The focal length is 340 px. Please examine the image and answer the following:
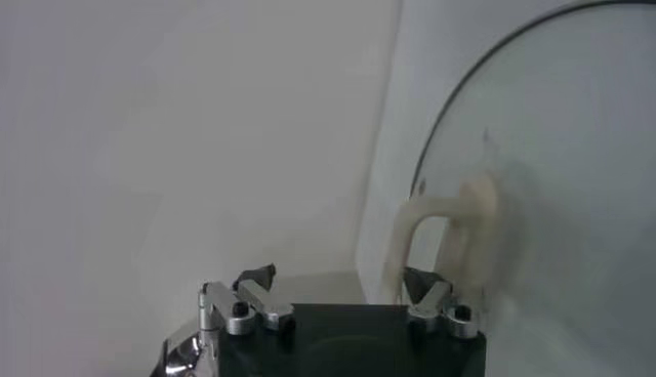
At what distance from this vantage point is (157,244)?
0.529 meters

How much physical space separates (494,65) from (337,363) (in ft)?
0.640

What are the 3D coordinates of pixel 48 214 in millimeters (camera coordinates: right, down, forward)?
(-420, 36, 498)

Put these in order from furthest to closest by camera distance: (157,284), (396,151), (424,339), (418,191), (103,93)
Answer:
(157,284)
(103,93)
(396,151)
(418,191)
(424,339)

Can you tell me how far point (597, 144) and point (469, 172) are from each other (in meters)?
0.091

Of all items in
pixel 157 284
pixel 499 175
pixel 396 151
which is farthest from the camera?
pixel 157 284

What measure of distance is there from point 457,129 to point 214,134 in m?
0.343

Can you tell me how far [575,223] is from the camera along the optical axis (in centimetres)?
14.7

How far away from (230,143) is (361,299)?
34.3cm

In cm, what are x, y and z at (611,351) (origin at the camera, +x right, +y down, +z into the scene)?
(11.0, 6.3, 13.0)

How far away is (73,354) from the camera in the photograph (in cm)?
59.6

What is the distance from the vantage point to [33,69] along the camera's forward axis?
1.398ft

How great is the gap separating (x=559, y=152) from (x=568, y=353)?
9.1 centimetres

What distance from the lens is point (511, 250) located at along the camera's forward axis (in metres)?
0.184

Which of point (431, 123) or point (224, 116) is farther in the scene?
point (224, 116)

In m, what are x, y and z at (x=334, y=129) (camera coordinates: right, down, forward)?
(0.007, -0.087, 0.483)

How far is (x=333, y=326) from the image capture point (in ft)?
0.496

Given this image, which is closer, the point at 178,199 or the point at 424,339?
the point at 424,339

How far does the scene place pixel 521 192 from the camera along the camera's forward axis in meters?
0.180

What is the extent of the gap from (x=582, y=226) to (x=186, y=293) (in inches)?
22.46

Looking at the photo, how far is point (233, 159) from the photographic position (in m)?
0.489

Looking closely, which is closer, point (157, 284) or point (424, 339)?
point (424, 339)

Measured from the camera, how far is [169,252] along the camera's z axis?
53.5 cm
